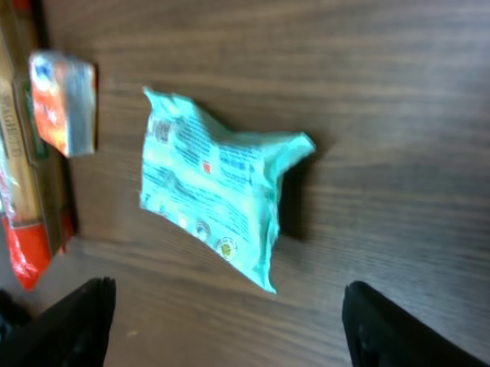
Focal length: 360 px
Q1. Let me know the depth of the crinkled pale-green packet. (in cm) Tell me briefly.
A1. 17.7 cm from the camera.

